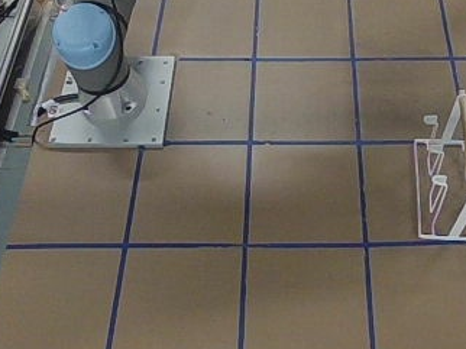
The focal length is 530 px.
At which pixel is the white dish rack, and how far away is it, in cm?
(455, 196), 110.7 cm
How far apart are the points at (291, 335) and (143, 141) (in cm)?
53.1
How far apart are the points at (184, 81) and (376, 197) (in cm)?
53.2
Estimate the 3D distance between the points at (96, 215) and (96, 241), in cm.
5.7
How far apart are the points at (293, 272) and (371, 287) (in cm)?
15.2
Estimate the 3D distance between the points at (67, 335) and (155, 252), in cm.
21.2
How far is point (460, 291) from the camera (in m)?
1.01
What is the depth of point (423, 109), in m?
1.22
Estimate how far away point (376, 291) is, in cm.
101.3
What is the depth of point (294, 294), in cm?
101.3
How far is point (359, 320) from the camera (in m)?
0.99
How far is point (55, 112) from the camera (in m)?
1.22
